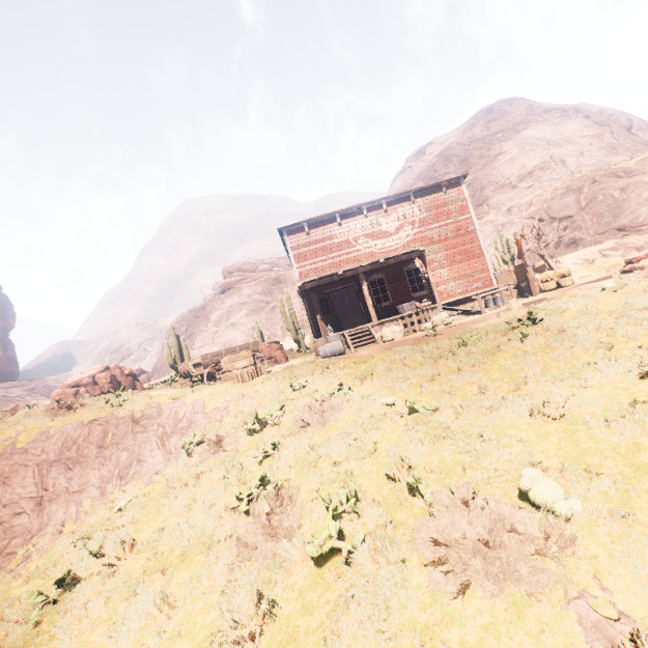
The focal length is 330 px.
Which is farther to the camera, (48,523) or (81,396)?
(81,396)

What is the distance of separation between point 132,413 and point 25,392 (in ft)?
202

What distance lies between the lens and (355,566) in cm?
414

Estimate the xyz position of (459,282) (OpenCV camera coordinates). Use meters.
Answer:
(7.20, -2.20, 17.64)

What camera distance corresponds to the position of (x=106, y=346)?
68929 millimetres

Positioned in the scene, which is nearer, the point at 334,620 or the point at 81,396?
the point at 334,620

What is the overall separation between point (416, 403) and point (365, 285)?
29.5ft

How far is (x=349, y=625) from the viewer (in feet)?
11.5

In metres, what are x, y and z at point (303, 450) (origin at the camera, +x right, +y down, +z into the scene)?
(-0.47, 2.84, 7.46)

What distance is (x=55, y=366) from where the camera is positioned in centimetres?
7080

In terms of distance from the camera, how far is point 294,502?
5.32m

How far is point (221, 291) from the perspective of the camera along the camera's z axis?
58.6 metres

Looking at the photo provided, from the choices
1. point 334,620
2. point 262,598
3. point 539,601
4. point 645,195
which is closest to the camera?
point 539,601

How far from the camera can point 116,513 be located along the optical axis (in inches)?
318

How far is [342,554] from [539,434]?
3459 mm

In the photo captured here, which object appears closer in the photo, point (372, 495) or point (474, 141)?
point (372, 495)

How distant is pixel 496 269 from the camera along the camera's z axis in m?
20.6

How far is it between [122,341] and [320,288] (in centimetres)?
6585

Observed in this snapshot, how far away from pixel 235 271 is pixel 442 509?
2390 inches

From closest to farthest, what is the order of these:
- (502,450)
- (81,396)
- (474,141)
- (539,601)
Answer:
(539,601), (502,450), (81,396), (474,141)

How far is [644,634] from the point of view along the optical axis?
2534mm

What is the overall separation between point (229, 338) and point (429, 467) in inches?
1772

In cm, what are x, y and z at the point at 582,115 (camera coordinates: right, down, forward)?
(3452, -2787, 4444)
